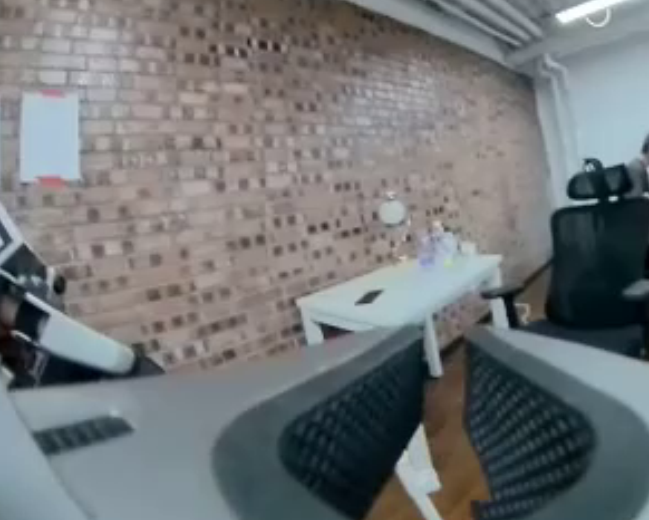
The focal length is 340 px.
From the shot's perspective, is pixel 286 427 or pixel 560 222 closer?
pixel 286 427

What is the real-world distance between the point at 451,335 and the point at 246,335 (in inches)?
54.78

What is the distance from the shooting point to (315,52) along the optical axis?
1.627 m

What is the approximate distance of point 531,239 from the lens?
116.31 inches

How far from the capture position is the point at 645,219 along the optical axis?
3.183 feet

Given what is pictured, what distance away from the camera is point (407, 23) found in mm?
1987

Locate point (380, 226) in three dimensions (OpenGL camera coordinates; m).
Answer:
(0.309, 0.183, -1.913)

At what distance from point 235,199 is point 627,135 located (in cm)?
383.6

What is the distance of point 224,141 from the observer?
143.5cm

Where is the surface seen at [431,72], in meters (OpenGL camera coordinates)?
(0.740, 1.376, -2.134)

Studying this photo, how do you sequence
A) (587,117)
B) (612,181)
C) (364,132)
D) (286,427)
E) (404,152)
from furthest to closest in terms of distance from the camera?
1. (587,117)
2. (404,152)
3. (364,132)
4. (612,181)
5. (286,427)

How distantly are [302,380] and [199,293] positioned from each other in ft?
4.707

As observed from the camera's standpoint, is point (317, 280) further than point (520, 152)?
No

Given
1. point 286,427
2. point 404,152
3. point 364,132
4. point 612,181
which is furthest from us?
point 404,152

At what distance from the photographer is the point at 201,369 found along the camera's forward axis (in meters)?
1.442

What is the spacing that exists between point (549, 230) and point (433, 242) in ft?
8.477

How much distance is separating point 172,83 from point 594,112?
396.6cm

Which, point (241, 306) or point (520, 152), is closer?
point (241, 306)

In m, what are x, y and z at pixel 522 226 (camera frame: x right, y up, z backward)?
(1.868, 0.241, -2.849)

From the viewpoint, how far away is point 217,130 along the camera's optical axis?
1.414 metres

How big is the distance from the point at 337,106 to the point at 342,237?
2.347ft

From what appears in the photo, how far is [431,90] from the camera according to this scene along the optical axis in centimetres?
214.5

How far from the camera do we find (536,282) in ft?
9.642
